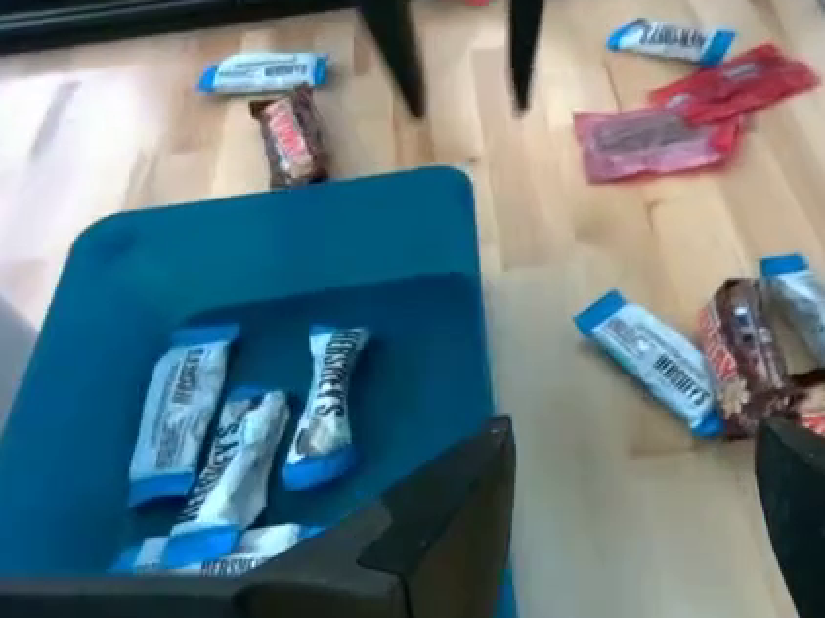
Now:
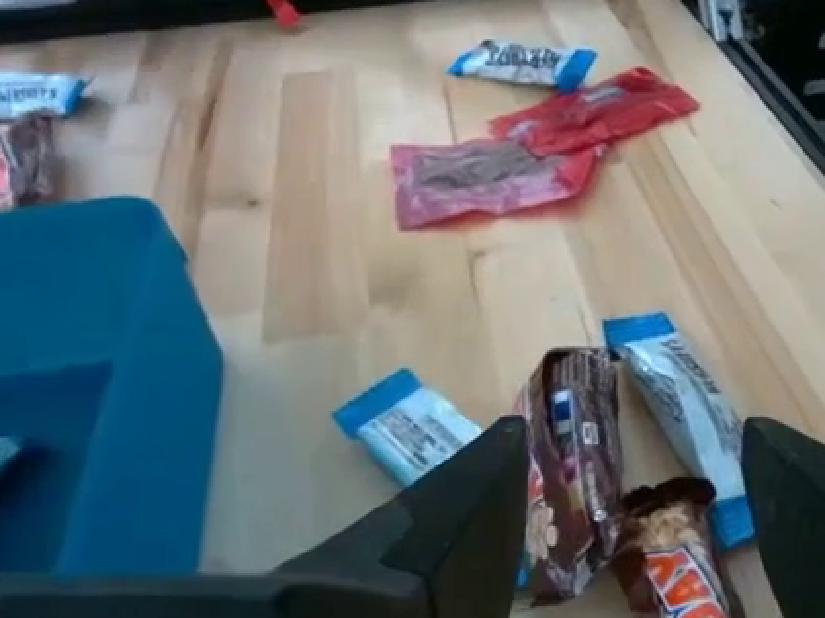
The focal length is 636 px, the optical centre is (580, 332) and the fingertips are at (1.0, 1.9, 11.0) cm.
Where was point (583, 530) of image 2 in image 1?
[768, 393]
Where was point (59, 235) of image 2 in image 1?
[397, 196]
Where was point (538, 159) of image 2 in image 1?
[692, 128]
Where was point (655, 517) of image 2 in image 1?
[809, 390]
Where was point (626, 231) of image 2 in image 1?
[765, 189]
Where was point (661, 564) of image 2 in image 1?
[812, 420]
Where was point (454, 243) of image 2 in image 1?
[632, 195]
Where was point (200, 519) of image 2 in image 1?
[487, 386]
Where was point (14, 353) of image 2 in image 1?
[344, 272]
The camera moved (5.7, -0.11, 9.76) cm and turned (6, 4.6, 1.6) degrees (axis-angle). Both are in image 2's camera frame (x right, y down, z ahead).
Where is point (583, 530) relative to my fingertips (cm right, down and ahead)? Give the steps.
In image 1: (768, 393)
Lens distortion: small
With the camera's turn undone = (768, 393) rotated by (-6, -4.6, -1.6) degrees = (719, 455)
Parallax in x = 719 - 583 = 136 px
Pixels from centre = 719 - 580 = 139 px
Depth = (focal length · move right - pixels from centre · move ahead) / parallax = (636 · 5.7 - 139 · 9.76) / 136 = (3625.2 - 1356.64) / 136 = 2268.56 / 136 = 16.7 cm
Right of the camera = (x - centre x) · depth / focal length = (583 - 580) · 16.7 / 636 = 0.1 cm
Down from the camera = (y - centre y) · depth / focal length = (530 - 332) · 16.7 / 636 = 5.2 cm
From the fingertips = (right, down, depth) - fingertips = (0.1, 5.2, 16.7) - (1.0, 1.9, 11.0) = (-0.9, 3.3, 5.7) cm
Between the fingers? no
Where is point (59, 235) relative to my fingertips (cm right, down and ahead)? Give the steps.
In image 1: (397, 196)
Lens distortion: small
With the camera's turn undone = (397, 196) rotated by (-6, -4.6, -1.6) degrees = (341, 268)
Parallax in x = 341 - 59 = 282 px
Pixels from centre = 341 - 580 = -239 px
Depth = (focal length · move right - pixels from centre · move ahead) / parallax = (636 · 5.7 - (-239) · 9.76) / 282 = (3625.2 - (-2332.64)) / 282 = 5957.84 / 282 = 21.1 cm
Right of the camera ≈ -17.5 cm
Down from the camera ≈ -3.3 cm
From the fingertips = (right, down, depth) - fingertips = (-17.5, -3.3, 21.1) - (1.0, 1.9, 11.0) = (-18.5, -5.2, 10.1) cm
Between the fingers? no
